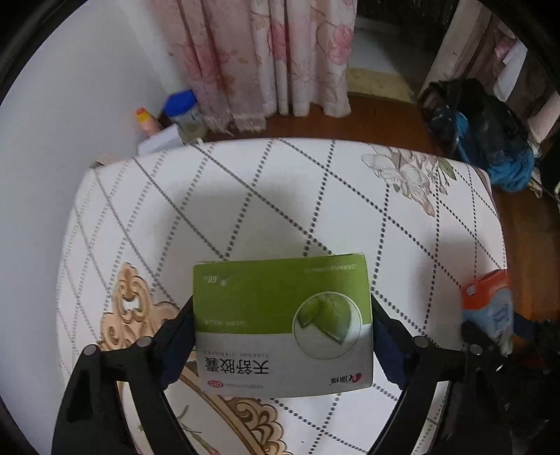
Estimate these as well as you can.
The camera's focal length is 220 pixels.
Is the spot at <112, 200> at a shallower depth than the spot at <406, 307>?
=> No
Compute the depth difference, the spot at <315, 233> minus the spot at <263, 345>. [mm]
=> 72 millimetres
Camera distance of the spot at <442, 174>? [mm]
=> 170 millimetres
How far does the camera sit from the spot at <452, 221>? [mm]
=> 156 millimetres
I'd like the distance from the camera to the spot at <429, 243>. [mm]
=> 153 millimetres
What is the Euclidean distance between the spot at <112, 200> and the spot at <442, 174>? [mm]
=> 360 millimetres
